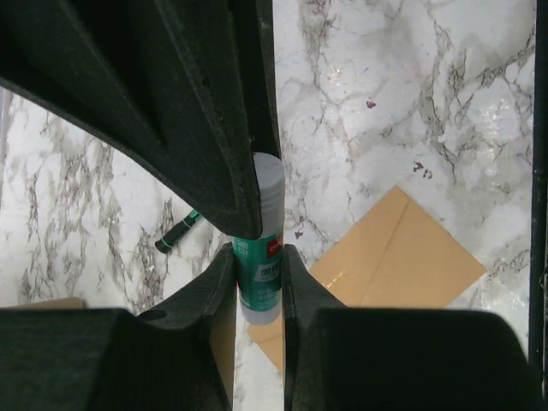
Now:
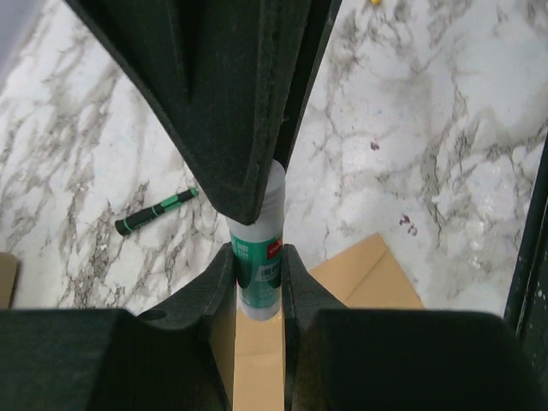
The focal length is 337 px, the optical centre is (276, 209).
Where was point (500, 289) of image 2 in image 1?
[522, 206]
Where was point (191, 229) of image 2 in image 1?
hidden
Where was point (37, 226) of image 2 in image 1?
[86, 266]
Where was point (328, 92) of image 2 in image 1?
[311, 63]
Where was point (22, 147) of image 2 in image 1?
[46, 199]
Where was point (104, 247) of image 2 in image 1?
[152, 267]
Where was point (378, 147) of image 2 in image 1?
[374, 104]
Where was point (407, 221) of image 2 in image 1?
[420, 167]
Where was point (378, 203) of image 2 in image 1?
[388, 158]
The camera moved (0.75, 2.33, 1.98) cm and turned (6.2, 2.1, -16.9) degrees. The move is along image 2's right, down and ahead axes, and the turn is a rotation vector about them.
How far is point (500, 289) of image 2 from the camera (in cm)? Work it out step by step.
Match in image 1: (522, 206)
Lens distortion: small
With the camera's turn undone = (522, 206) rotated by (-6.2, -2.1, 16.9) degrees = (493, 311)
Shift in y = 311 − 289 = 22 px
Pixels from centre = 311 − 209 = 102 px
Depth = (focal length × move down − pixels from centre × move ahead) / shift = (337 × 2.33 − 102 × 1.98) / 22 = (785.21 − 201.96) / 22 = 583.25 / 22 = 26.5 cm
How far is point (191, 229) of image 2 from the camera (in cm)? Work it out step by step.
Match in image 1: hidden, so can't triangulate
Depth by eye ≈ 36.3 cm
